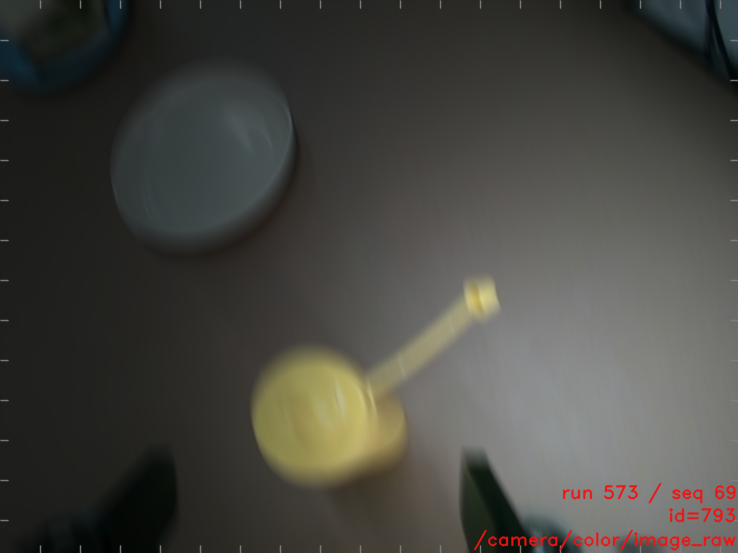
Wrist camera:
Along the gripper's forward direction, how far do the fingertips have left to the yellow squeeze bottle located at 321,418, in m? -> 0.070
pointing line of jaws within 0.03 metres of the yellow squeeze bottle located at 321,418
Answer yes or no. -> Yes.
